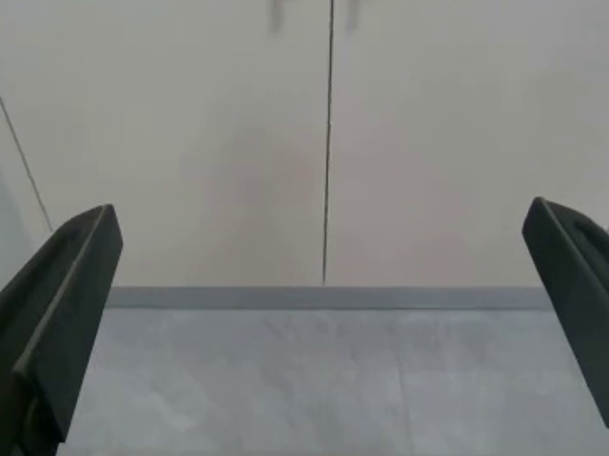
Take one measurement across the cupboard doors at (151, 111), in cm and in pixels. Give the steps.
True size: about 38.0 cm
Edges: (9, 111), (327, 111)
Size in the image = 327 - 9 = 318 px
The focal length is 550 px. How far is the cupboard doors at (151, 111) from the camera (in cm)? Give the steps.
Distance from the camera = focal length * true size / size in the image = 550 * 38.0 / 318 = 65.7 cm
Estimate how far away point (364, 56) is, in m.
0.608
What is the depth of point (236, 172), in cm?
71.4
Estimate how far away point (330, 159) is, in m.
0.702
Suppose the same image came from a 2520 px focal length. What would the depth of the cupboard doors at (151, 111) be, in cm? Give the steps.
Distance from the camera = focal length * true size / size in the image = 2520 * 38.0 / 318 = 301.1 cm
